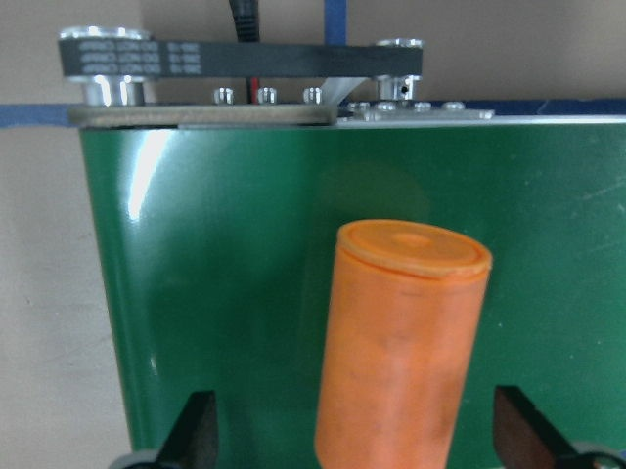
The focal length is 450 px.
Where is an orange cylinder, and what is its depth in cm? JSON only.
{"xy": [409, 280], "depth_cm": 12.4}
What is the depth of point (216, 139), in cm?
13.9
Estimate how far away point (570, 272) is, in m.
0.171
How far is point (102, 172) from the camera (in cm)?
13.7
